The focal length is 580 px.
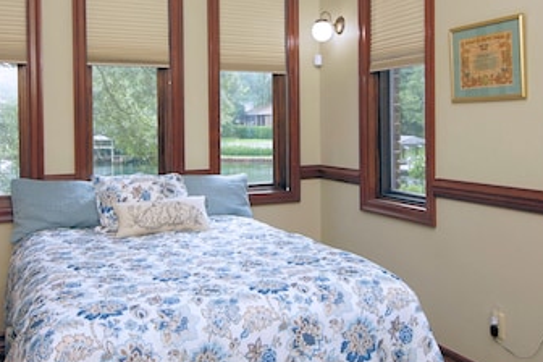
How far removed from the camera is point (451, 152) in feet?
10.3

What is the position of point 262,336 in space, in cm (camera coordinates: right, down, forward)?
(-3, 53, 205)

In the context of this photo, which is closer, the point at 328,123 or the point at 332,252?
the point at 332,252

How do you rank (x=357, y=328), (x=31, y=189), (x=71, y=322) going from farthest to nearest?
(x=31, y=189), (x=357, y=328), (x=71, y=322)

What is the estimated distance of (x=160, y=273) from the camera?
236cm

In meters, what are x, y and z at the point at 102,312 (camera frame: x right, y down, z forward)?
(-0.55, 0.42, 1.93)

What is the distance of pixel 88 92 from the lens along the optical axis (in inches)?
143

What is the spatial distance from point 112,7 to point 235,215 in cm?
157

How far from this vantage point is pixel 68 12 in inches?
140

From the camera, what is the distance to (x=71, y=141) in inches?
143

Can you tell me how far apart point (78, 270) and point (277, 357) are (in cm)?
92

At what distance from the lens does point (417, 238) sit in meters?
3.44

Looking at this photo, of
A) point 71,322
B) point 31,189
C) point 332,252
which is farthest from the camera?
point 31,189

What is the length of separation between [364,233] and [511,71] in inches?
64.1

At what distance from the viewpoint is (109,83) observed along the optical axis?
3765 millimetres

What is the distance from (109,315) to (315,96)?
283 centimetres

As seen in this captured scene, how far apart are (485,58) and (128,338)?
2.10 m

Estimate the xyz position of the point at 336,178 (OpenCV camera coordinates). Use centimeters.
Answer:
(48, -2, 425)

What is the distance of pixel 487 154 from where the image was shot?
2888 millimetres

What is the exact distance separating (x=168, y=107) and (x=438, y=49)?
181 centimetres

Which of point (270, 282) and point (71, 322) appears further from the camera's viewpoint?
point (270, 282)

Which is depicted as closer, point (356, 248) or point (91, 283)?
point (91, 283)

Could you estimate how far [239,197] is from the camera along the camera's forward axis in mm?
3849
